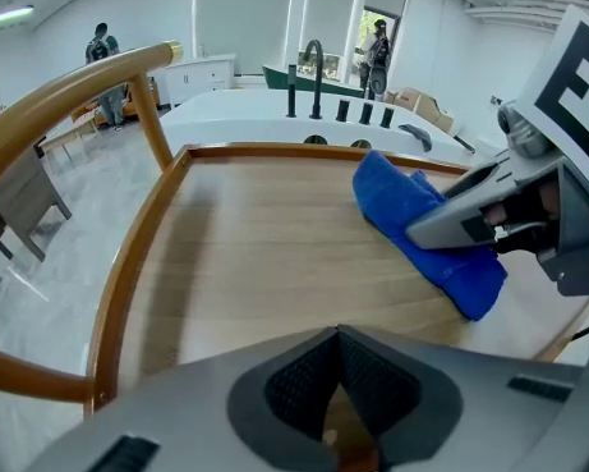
A string stretched from the surface at (311,88) to the surface at (427,136) would measure 165.0 cm.
The estimated depth of the surface at (488,117) from the camera is 189.1 cm.
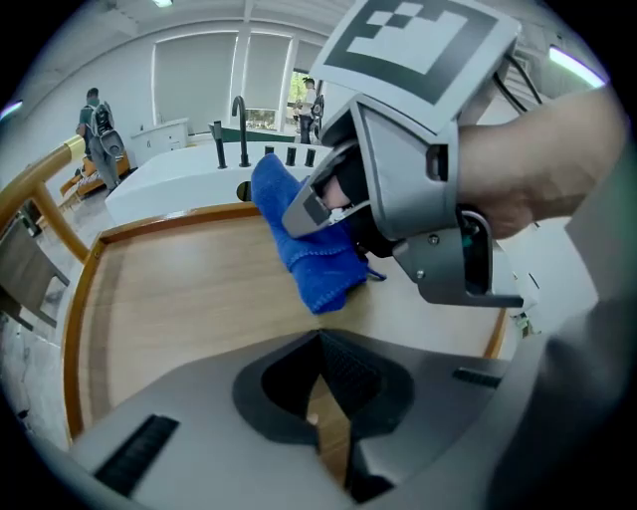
A string stretched from the surface at (297,210) to the surface at (395,304) would measure 13.2 cm.
The estimated depth of the surface at (305,116) from the camera is 224.6 cm.
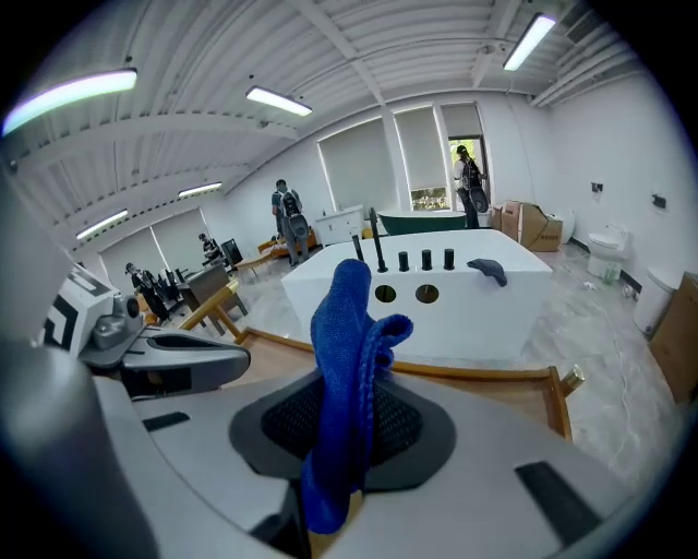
A string stretched from the surface at (230,363) to the surface at (252,203) would measure 552.4 cm.
The estimated depth of the surface at (230,363) from the camera is 11.7 cm.
